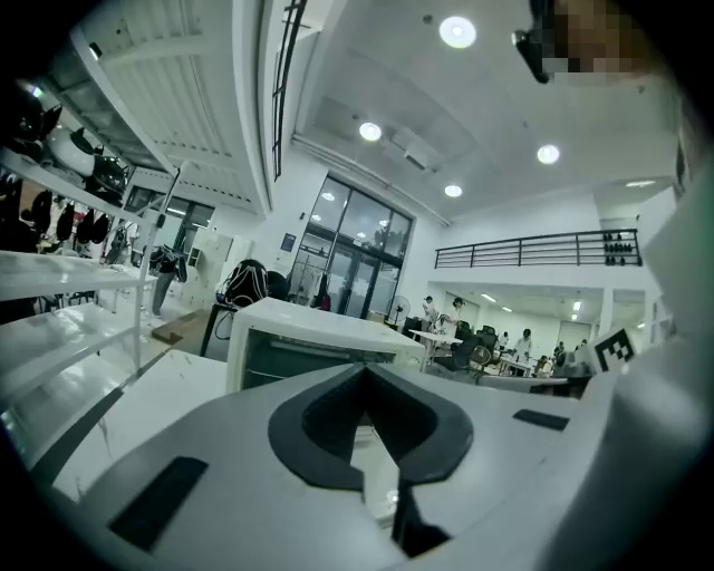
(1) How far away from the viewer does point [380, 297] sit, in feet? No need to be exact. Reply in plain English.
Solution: 17 feet or so.
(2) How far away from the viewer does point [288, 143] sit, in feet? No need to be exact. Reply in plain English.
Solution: 11 feet or so.
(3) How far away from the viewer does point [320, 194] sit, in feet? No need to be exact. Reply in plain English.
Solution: 15 feet or so.
